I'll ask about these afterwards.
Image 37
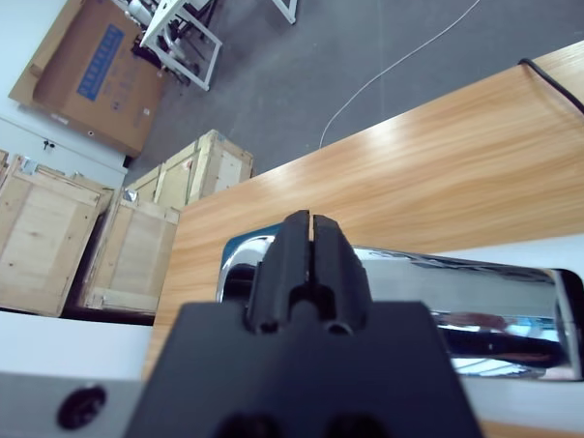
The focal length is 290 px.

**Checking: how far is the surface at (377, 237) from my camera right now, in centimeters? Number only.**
44.3

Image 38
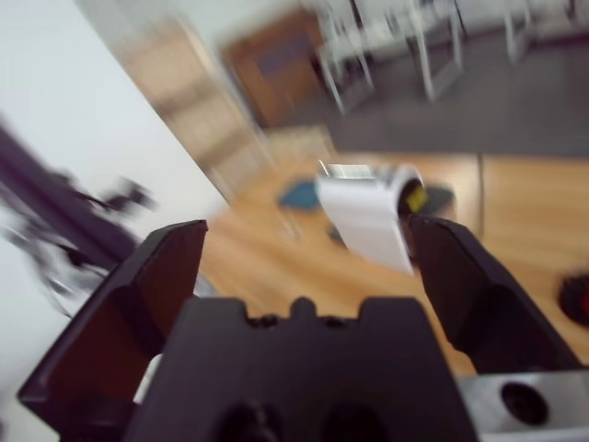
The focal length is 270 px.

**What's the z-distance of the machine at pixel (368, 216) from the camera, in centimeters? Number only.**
53.2

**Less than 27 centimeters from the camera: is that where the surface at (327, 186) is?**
No

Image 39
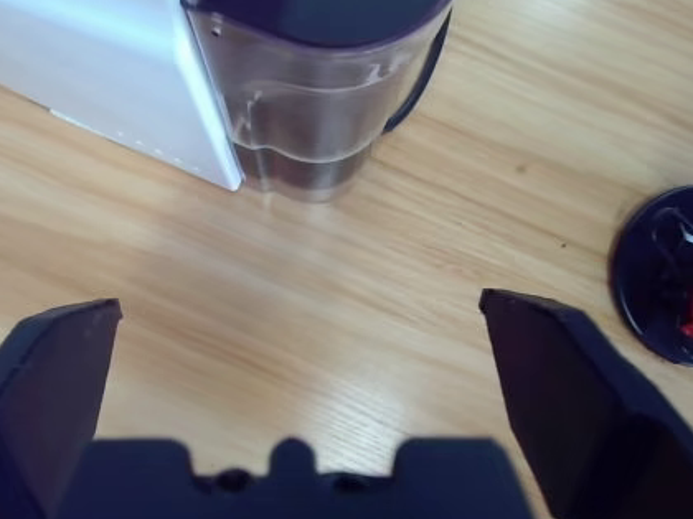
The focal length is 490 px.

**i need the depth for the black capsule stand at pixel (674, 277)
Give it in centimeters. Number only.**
31.0

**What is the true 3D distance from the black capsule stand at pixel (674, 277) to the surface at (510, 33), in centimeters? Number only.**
17.9

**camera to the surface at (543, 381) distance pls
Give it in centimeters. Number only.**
10.4

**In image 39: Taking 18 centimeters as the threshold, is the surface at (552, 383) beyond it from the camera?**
No

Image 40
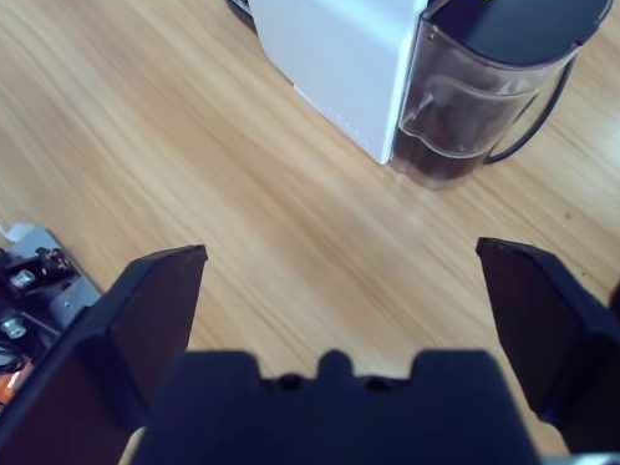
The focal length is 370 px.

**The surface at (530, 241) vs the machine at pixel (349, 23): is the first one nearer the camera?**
No

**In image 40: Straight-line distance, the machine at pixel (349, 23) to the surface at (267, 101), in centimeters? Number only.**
16.5

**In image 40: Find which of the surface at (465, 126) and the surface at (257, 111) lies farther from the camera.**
surface at (257, 111)

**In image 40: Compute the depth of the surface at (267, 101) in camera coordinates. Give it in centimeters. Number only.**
39.1

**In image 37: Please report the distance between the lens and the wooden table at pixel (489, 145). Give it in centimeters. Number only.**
38.3

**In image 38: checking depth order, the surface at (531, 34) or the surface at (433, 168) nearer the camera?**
surface at (433, 168)

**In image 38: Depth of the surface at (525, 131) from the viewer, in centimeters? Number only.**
196.8

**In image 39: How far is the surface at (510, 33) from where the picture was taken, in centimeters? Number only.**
34.1

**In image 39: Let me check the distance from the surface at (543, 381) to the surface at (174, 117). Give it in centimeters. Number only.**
18.3

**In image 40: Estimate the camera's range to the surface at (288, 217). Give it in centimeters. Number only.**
35.5

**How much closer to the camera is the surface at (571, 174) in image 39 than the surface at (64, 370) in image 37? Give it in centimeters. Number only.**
34.1

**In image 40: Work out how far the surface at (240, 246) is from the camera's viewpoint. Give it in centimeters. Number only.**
35.2

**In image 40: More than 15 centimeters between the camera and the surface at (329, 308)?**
Yes

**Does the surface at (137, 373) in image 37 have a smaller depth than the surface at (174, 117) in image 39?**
No

